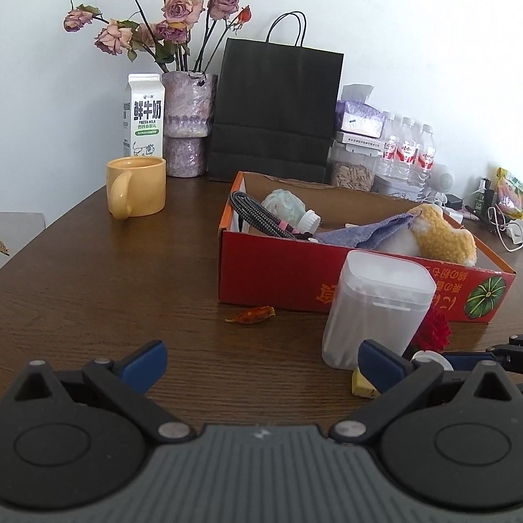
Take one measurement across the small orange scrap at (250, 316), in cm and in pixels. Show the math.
Physical span: about 3.9 cm
Edges: (229, 322), (274, 310)
Apparent span = sqrt((274 - 229)^2 + (322 - 310)^2) = 47 px
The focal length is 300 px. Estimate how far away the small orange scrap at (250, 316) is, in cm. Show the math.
Distance = focal length * physical span / apparent span = 300 * 3.9 / 47 = 24.9 cm
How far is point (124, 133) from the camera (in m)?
0.54
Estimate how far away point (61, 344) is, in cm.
19.4
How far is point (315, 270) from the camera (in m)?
0.25
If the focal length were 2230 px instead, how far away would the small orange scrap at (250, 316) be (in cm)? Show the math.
Distance = focal length * physical span / apparent span = 2230 * 3.9 / 47 = 185.0 cm
